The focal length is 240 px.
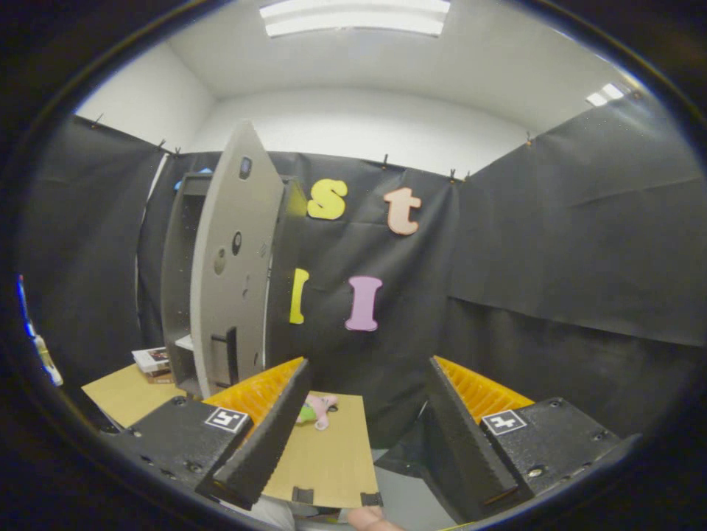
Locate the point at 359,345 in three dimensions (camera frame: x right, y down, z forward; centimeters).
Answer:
(2.4, 46.2, 113.7)

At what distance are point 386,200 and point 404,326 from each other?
72.5 centimetres

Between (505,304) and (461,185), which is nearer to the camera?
(505,304)

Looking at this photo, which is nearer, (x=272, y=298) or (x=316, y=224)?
(x=272, y=298)

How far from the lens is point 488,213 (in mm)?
856

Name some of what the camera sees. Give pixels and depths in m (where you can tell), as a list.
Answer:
- brown worktop (331, 457)
- shoe cabinet (183, 280): 0.683 m

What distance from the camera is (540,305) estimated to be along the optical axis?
1.741ft

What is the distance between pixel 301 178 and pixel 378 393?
4.546 ft

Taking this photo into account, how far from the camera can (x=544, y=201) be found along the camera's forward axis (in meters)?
0.54

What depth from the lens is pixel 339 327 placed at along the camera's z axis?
114.4 cm

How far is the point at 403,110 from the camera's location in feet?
4.19

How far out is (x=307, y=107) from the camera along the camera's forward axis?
1.33 meters

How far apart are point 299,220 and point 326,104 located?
126.1cm

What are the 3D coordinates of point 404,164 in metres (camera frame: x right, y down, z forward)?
(0.281, -0.654, 1.208)

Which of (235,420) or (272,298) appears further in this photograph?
(272,298)

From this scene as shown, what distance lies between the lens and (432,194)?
113.8 centimetres

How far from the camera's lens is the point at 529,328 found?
22.98 inches

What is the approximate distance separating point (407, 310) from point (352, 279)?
323 mm
